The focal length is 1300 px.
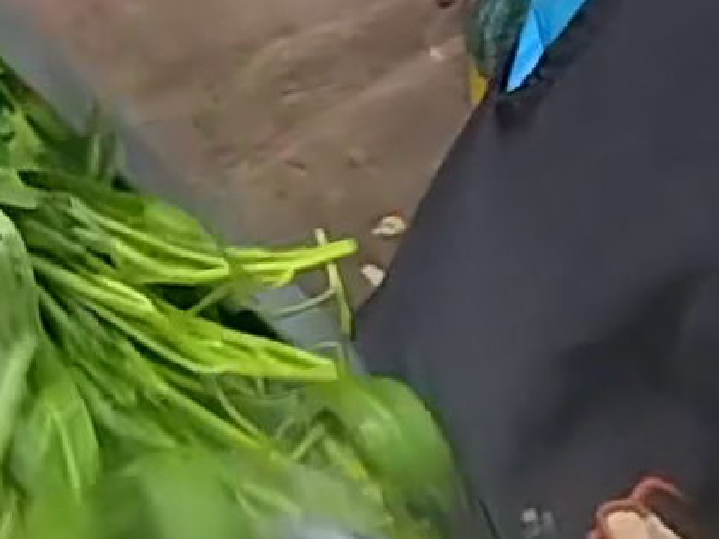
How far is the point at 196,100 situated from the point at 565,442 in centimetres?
148.4

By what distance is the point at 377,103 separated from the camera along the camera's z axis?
5.729ft

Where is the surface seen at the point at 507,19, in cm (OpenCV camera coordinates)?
(15.3, -25.9, 136.4)

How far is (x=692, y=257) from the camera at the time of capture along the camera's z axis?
23.4 cm

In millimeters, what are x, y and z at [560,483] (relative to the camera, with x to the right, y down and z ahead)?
(49, 52, 315)

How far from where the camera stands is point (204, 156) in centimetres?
167.5

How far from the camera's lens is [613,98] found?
25.5cm

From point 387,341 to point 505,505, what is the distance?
0.589 feet

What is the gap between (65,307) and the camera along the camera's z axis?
42.1cm

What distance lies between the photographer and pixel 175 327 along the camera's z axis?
445mm

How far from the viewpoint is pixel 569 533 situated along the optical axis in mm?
320

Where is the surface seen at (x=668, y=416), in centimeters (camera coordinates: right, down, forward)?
(6.5, 3.1, 27.3)

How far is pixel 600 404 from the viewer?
28.7 cm

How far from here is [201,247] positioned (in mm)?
459
